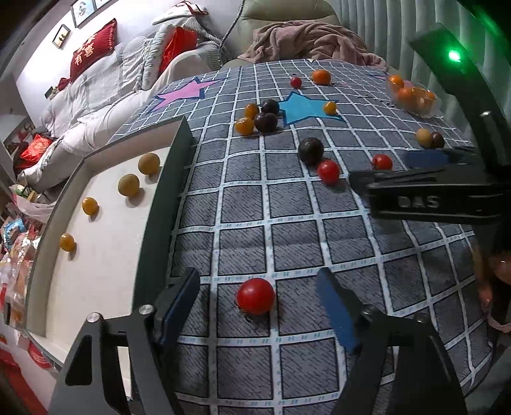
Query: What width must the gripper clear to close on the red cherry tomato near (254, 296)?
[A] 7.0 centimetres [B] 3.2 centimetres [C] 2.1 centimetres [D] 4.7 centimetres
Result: C
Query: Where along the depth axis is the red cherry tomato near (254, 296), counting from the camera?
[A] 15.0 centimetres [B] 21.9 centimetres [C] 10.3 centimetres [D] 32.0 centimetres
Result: C
